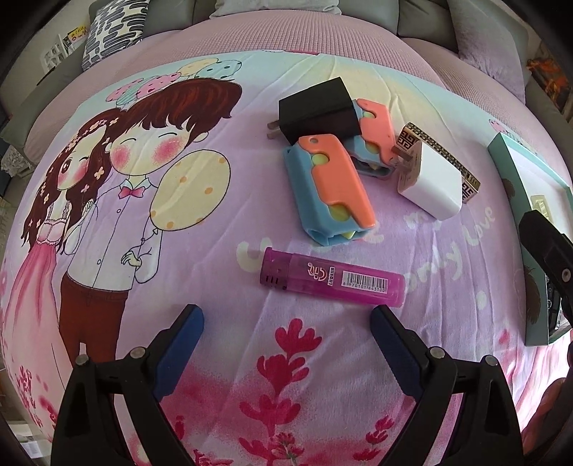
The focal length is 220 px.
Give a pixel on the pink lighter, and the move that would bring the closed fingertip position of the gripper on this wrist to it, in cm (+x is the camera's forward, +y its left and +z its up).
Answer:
(331, 278), offset (-2.2, -2.4, 1.9)

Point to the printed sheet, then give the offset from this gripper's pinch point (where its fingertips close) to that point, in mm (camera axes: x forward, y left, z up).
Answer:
[215,233], offset (-3, 42, 43)

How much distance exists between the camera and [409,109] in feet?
0.55

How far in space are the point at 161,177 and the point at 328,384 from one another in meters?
0.18

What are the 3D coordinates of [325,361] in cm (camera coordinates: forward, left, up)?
(10.2, -2.1, -5.9)

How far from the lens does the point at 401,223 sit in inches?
5.13

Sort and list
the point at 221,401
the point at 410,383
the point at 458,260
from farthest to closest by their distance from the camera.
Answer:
the point at 458,260 > the point at 221,401 > the point at 410,383

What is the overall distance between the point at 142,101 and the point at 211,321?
9.91 inches

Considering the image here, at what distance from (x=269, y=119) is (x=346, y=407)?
8.01 inches

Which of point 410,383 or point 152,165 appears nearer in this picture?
point 410,383

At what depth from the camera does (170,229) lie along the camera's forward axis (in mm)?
129

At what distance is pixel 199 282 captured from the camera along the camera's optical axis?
11.7 cm

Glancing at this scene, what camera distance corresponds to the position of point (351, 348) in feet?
0.34

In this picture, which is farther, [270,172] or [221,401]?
[270,172]

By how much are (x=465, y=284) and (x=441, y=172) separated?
0.08 meters

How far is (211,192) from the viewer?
0.451 ft

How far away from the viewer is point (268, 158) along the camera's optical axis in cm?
14.4

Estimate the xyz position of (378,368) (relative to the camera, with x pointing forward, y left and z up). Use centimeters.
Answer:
(9.9, -5.1, -6.6)

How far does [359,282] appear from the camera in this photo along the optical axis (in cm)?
10.9
